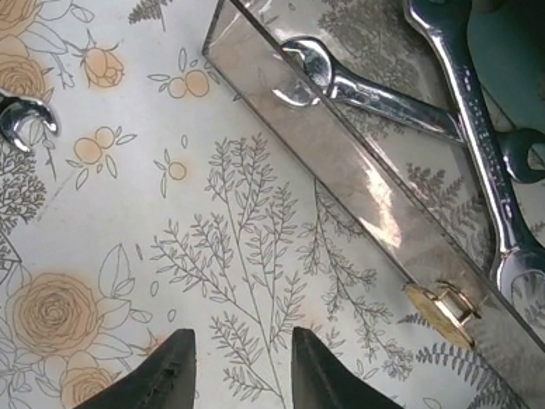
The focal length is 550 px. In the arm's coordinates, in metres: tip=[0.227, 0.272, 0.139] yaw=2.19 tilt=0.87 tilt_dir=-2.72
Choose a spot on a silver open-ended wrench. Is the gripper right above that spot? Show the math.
Silver open-ended wrench: at (441, 24)
Where the gripper would land: (190, 304)
Gap right in the picture ≈ 0.119 m
Gap up in the picture ≈ 0.135 m
Picture right, in the arm's axes = (cos(yaw), sin(yaw)) = (cos(2.19), sin(2.19)) = (-0.580, 0.814)
Picture up, in the arm's axes = (-sin(yaw), cos(yaw)) = (-0.814, -0.580)
Move = gap right × picture right + gap up × picture up = 0.119 × (-0.580, 0.814) + 0.135 × (-0.814, -0.580) = (-0.179, 0.019) m
New position = tip + move = (0.227, 0.272) + (-0.179, 0.019) = (0.048, 0.291) m
Distance to move = √((-0.179)² + 0.019²) = 0.180 m
Lined up (within 0.02 m)? 0.180 ≥ 0.02, so no
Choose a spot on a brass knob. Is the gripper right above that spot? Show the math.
Brass knob: at (445, 309)
Where the gripper would land: (190, 304)
Gap right in the picture ≈ 0.105 m
Gap up in the picture ≈ 0.000 m
Picture right, in the arm's axes = (cos(yaw), sin(yaw)) = (cos(2.19), sin(2.19)) = (-0.580, 0.814)
Picture up, in the arm's axes = (-sin(yaw), cos(yaw)) = (-0.814, -0.580)
Move = gap right × picture right + gap up × picture up = 0.105 × (-0.580, 0.814) + 0.000 × (-0.814, -0.580) = (-0.061, 0.085) m
New position = tip + move = (0.227, 0.272) + (-0.061, 0.085) = (0.166, 0.357) m
Distance to move = √((-0.061)² + 0.085²) = 0.105 m
Lined up (within 0.02 m)? 0.105 ≥ 0.02, so no
